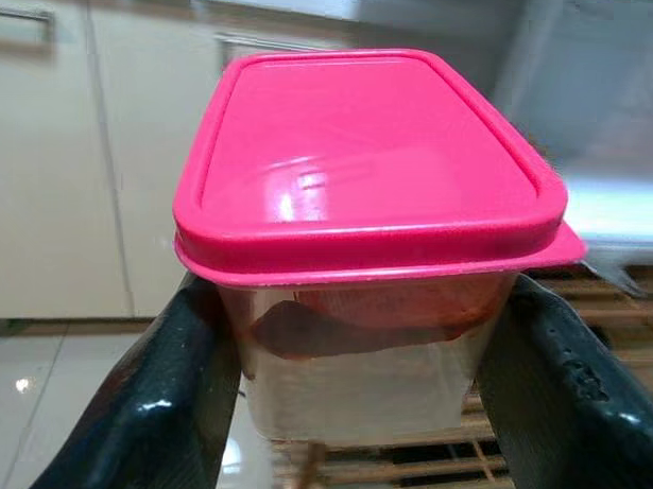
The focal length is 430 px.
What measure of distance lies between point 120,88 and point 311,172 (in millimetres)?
666

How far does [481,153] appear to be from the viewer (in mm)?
77

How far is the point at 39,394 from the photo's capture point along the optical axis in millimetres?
844

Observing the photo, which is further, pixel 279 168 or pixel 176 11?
pixel 176 11

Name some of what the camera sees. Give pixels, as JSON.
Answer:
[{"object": "clear tub", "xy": [367, 357]}]

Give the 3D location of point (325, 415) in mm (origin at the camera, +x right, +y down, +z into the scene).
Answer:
(0, 38, 97)

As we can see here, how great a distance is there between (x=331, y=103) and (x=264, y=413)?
7.2 cm

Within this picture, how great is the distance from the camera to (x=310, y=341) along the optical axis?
3.13 inches

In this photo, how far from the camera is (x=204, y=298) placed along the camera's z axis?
73 millimetres

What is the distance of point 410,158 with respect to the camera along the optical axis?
78 millimetres

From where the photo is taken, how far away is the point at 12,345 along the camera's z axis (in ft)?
3.00

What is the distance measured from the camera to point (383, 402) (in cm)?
9.5

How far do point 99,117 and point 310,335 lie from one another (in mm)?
698

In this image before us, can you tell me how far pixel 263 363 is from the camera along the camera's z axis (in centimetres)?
8.5

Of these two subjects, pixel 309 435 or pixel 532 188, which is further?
pixel 309 435

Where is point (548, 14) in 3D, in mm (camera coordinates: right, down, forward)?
(136, -142, 260)

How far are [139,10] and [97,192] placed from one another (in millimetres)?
307

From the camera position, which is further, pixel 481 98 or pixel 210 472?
pixel 481 98
